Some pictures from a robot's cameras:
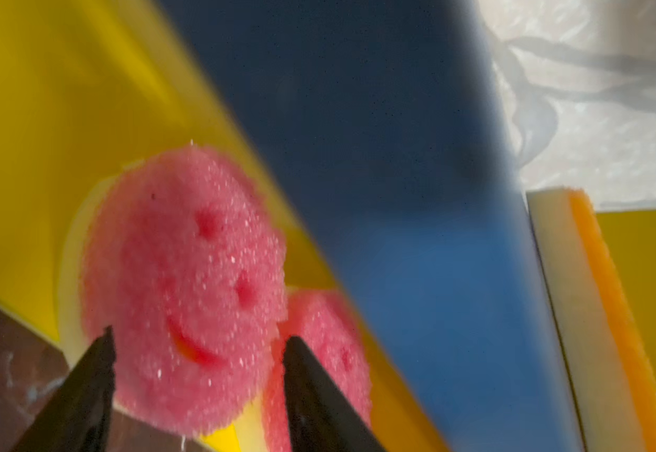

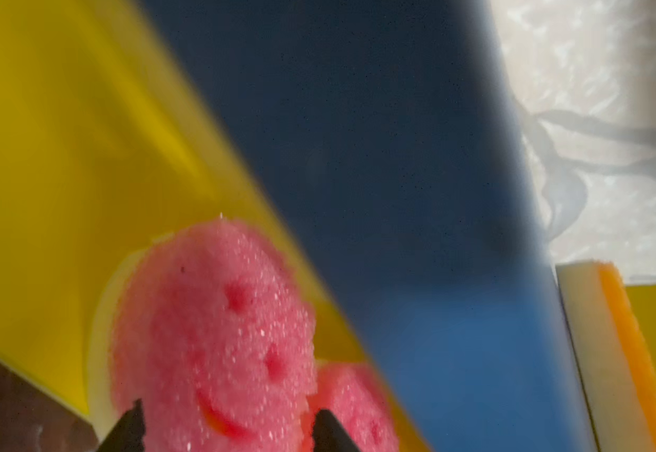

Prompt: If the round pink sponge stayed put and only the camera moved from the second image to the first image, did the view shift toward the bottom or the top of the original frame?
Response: the bottom

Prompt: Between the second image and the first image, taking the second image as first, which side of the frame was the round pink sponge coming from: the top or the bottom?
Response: the bottom

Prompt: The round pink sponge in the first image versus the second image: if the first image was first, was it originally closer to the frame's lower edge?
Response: no

